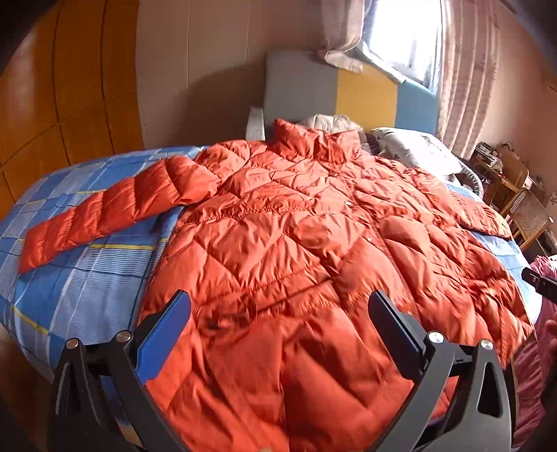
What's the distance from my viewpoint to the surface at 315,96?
Its depth is about 925 mm.

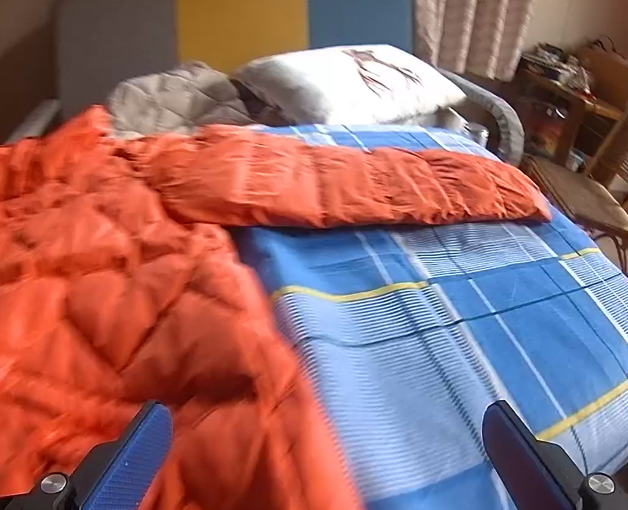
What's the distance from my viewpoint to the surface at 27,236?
Its depth is about 297 mm.

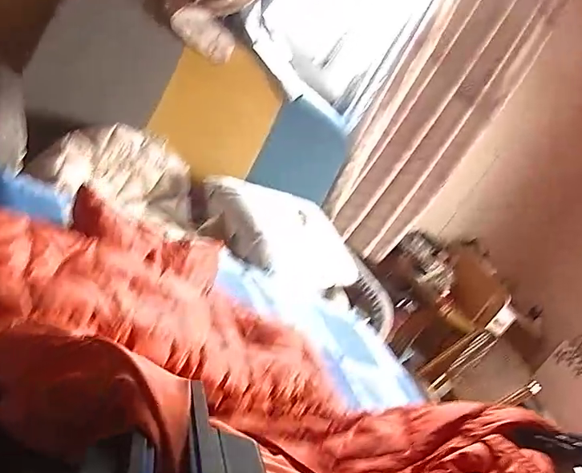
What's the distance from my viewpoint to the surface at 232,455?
Its depth is about 93 mm.

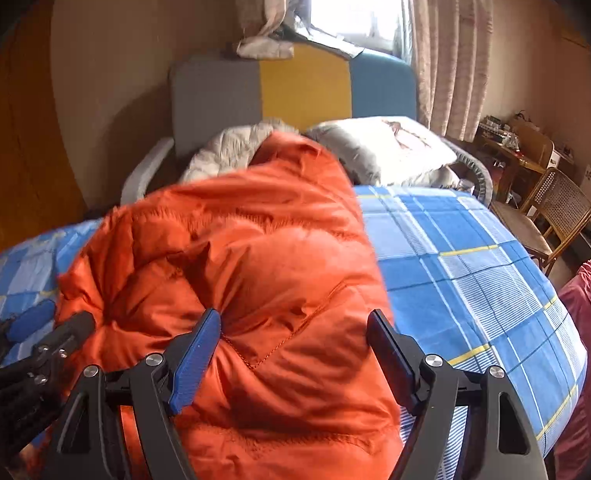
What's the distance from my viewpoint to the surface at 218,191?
Its depth is about 158 mm.

